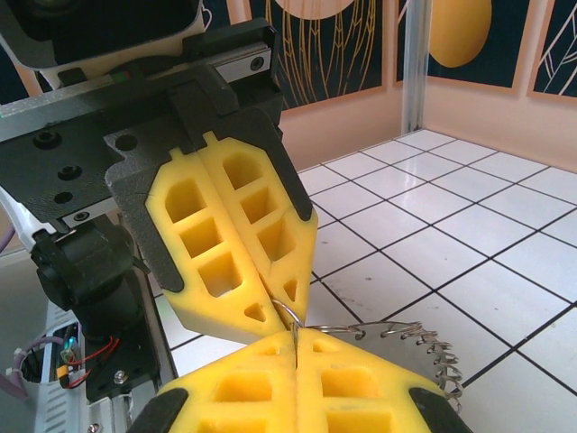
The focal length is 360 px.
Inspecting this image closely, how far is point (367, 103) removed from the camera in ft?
2.800

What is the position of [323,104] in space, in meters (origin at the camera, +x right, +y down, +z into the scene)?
(0.078, -0.260, 0.798)

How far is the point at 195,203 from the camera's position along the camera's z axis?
0.111 metres

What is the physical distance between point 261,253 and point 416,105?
2.986 feet

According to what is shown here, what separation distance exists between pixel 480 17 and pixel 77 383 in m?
0.893

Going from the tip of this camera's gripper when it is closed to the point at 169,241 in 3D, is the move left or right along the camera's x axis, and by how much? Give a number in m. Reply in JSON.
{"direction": "left", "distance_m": 0.035}

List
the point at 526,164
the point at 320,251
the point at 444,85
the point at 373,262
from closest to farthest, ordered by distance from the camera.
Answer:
1. the point at 373,262
2. the point at 320,251
3. the point at 526,164
4. the point at 444,85

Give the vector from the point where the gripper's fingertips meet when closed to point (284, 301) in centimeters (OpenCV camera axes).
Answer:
(-0.3, -1.0, 1.3)

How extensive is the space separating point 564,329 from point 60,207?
44.3cm

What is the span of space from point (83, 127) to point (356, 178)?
623 millimetres

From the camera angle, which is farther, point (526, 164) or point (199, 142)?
point (526, 164)

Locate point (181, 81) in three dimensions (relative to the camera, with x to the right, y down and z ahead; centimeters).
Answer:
(-3.5, -4.5, 11.5)

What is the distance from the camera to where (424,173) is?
67.4 centimetres

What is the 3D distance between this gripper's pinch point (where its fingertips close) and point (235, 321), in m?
0.019

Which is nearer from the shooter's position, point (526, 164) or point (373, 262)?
point (373, 262)

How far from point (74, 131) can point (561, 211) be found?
2.056ft

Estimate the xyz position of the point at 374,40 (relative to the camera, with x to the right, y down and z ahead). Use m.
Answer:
(0.194, -0.404, 0.793)

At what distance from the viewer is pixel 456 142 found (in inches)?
30.75

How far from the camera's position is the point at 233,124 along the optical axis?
4.53 inches

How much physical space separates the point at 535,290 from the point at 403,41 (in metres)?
0.655

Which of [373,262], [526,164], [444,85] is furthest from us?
[444,85]

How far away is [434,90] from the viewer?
33.70 inches

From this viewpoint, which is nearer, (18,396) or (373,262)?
(18,396)

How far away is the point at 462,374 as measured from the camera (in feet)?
1.084

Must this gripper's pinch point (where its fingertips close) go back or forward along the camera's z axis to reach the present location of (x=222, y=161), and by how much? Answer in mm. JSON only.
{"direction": "forward", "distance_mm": 18}

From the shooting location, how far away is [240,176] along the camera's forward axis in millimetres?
120

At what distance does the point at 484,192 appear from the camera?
0.592m
